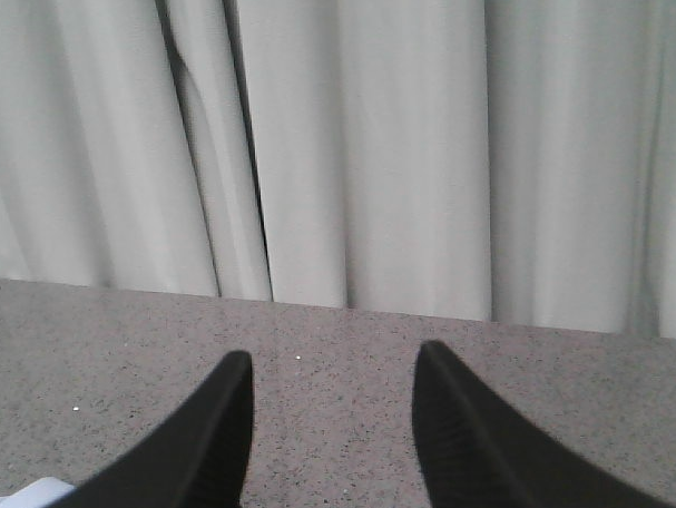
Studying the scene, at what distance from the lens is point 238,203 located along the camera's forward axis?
645mm

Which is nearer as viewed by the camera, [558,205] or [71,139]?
[558,205]

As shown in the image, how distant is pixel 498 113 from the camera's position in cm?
55.1

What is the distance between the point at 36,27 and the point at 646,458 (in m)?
0.759

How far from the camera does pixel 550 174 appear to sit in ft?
1.796

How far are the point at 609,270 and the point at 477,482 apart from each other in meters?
0.562

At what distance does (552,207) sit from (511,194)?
0.142ft

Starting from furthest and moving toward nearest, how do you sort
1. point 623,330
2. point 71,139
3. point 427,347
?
point 71,139, point 623,330, point 427,347

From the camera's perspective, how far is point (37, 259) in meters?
0.764

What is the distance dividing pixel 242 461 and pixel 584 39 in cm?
51.5

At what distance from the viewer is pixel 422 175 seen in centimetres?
59.1

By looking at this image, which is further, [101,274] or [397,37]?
[101,274]

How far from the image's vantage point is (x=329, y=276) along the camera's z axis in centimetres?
65.7

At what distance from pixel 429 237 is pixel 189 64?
1.088ft

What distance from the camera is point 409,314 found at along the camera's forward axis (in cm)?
64.6

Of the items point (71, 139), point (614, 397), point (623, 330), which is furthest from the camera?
point (71, 139)

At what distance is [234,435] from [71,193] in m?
0.718

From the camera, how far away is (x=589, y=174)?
0.536 metres

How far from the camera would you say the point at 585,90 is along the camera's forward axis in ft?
1.665

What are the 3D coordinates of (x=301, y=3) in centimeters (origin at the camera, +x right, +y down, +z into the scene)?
(-3.7, -25.2, 54.4)

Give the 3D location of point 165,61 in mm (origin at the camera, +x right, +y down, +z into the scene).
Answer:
(-197, -219, 618)

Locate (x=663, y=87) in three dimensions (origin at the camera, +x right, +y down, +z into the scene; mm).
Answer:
(304, -156, 512)
